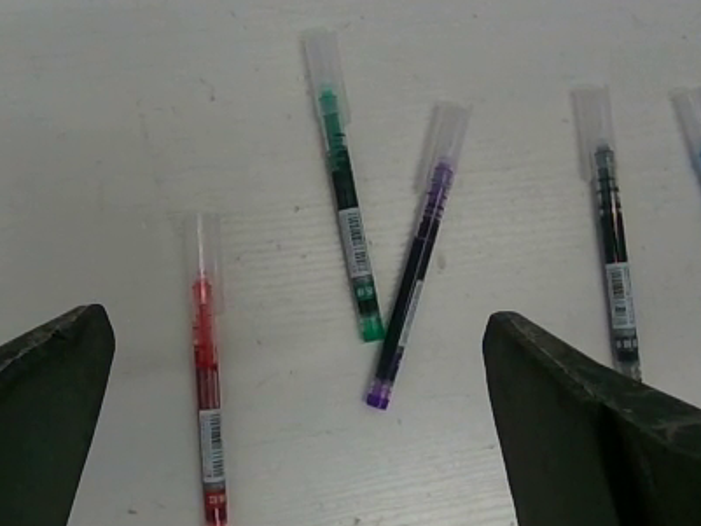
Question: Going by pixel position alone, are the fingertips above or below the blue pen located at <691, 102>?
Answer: below

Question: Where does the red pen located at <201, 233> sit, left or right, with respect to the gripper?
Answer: left

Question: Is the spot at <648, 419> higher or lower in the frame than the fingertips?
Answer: lower

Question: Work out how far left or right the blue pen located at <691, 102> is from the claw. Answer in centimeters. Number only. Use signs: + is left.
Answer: -18.6

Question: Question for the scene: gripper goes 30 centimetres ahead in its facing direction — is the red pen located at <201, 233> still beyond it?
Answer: no

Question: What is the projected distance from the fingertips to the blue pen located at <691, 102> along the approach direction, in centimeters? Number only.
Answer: 18.5

